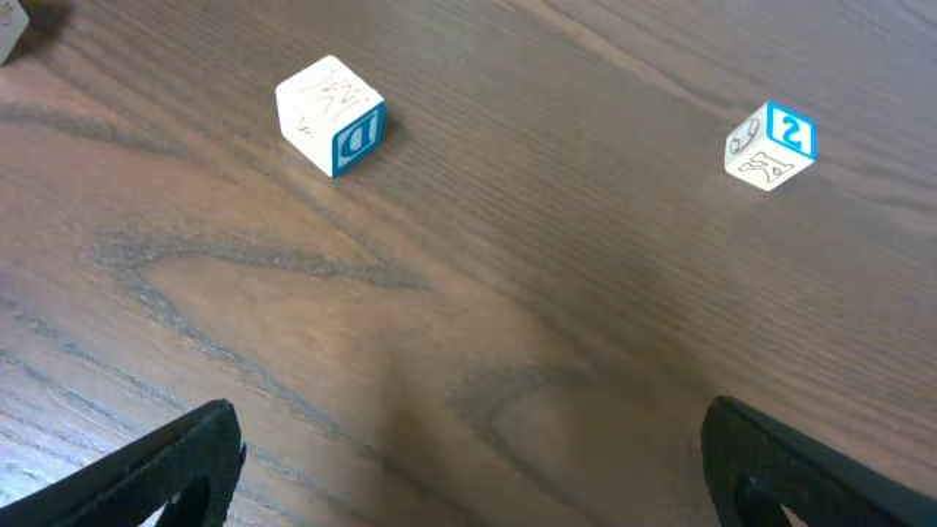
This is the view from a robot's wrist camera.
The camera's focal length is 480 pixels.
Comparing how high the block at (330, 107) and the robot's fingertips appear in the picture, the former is higher.
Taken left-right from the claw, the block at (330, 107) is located 0.05 metres to the left.
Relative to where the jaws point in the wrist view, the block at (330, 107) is 0.05 metres up.
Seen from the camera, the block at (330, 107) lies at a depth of 0.18 metres.
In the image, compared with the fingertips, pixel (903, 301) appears higher.
